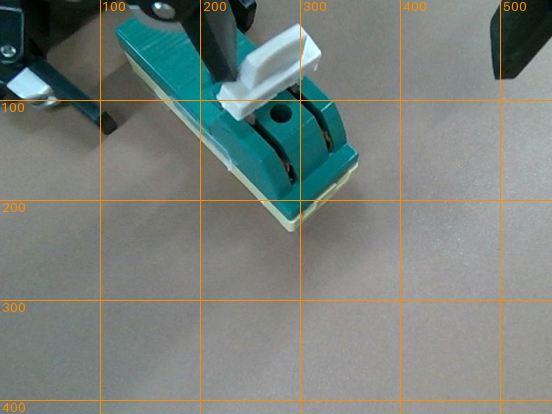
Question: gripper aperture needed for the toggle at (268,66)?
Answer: 18 millimetres

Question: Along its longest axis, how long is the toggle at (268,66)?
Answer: 43 millimetres

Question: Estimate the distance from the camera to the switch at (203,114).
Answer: 186 millimetres

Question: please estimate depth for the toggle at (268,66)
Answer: 158 millimetres

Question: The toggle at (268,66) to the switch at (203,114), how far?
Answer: 44 millimetres

